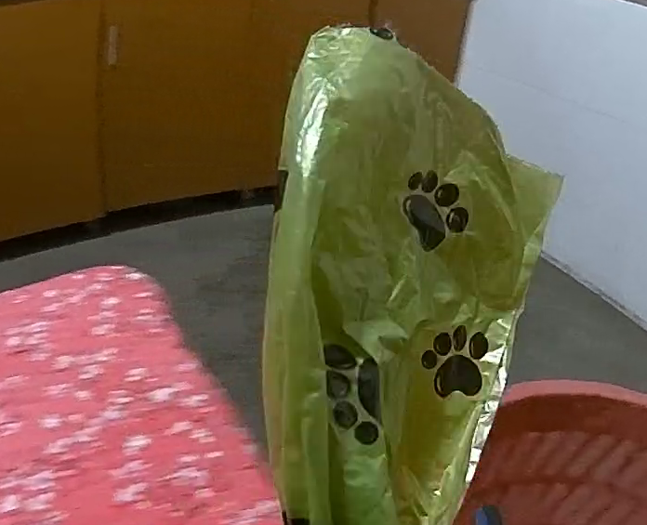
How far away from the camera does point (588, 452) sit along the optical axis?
0.350m

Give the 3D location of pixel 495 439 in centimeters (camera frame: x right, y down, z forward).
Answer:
(10.4, 10.6, 32.7)

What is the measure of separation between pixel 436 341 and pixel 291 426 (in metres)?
0.033

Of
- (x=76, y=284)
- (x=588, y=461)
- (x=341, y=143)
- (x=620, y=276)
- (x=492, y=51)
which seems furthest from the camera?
(x=492, y=51)

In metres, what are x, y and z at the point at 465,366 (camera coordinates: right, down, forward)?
(0.027, 0.019, 0.104)

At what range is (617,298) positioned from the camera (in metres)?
1.442

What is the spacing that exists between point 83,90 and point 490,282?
151.1 centimetres

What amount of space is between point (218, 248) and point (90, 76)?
1.959 ft

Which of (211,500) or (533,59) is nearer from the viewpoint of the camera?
(211,500)

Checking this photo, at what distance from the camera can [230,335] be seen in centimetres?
121.9

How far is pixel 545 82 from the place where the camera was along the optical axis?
1564mm

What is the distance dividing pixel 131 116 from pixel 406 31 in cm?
86.9

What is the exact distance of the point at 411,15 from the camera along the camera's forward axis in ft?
5.581

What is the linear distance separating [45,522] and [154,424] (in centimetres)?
8.1

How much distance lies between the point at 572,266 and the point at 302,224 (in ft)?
5.442

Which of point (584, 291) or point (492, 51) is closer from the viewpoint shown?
point (584, 291)

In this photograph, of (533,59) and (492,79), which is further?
(492,79)

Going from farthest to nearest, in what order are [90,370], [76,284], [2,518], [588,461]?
1. [76,284]
2. [588,461]
3. [90,370]
4. [2,518]

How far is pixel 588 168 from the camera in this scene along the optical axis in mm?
1476

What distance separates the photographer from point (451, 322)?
0.104 metres

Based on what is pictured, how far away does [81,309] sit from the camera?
376mm

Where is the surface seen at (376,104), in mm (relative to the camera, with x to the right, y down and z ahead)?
(8, -26, 92)

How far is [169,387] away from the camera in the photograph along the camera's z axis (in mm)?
312
